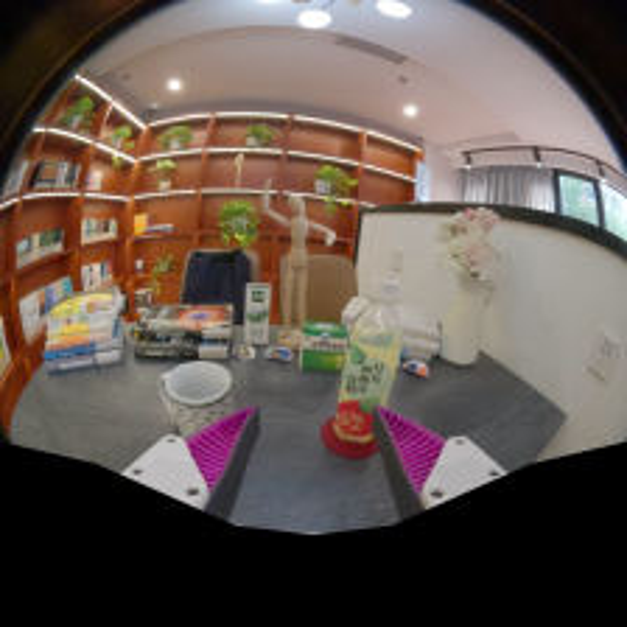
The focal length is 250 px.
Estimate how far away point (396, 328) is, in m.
0.234
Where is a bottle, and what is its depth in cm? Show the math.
Position in the image: (370, 365)
Opposite edges: (348, 355), (395, 365)
Size in pixels = √((395 - 348)² + (365 - 355)²) = 48 px
Physical size ≈ 5.0 cm
Distance = focal length × physical size / size in pixels = 250 × 5.0 / 48 = 26.0 cm
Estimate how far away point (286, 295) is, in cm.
51.6
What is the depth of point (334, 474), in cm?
23.8
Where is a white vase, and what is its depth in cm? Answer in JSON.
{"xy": [463, 326], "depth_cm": 49.0}
